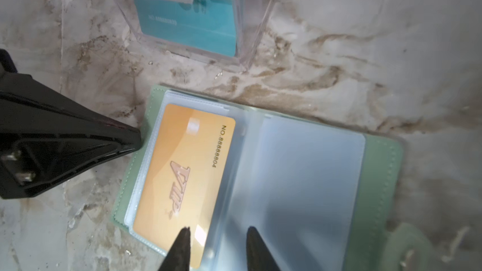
What left-right and up-down translation of the end effector aligns it with the golden yellow credit card at 183,173, leaving depth alone, in metres?
0.021 metres to the left, 0.008 metres up
How far in front of the tool tip does the golden yellow credit card at 183,173 sit along the approach axis, ignoring sideways offset, in metres?
approximately 0.037 metres
What's the gripper-frame vertical offset between the gripper's line and the mint-green booklet at 379,196, in metres?
0.016 metres up
Tell me the sideways offset of the mint-green booklet at 379,196 relative to the end effector. Report lengths in metres.
0.081 metres to the right
